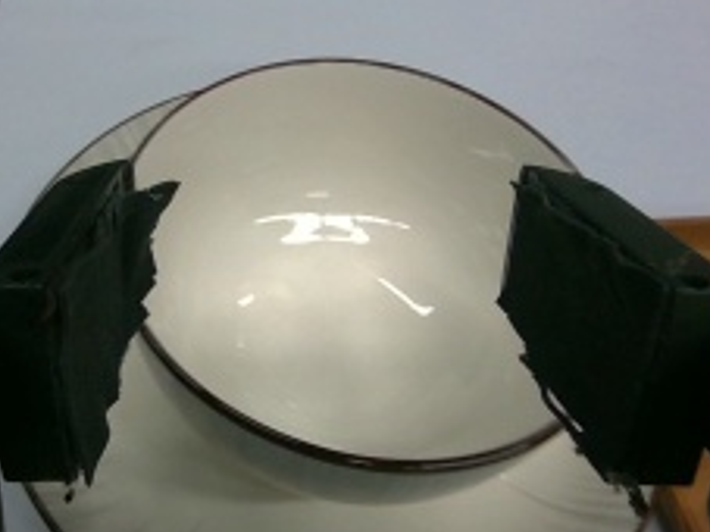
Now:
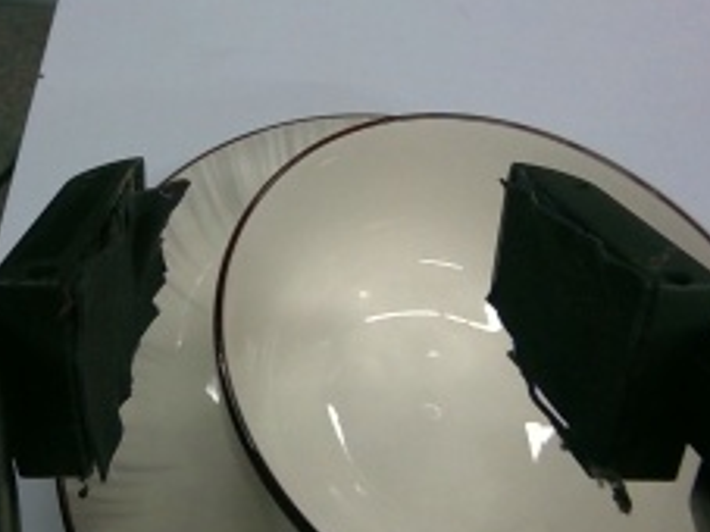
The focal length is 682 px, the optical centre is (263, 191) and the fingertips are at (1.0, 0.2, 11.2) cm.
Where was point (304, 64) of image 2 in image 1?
[229, 49]
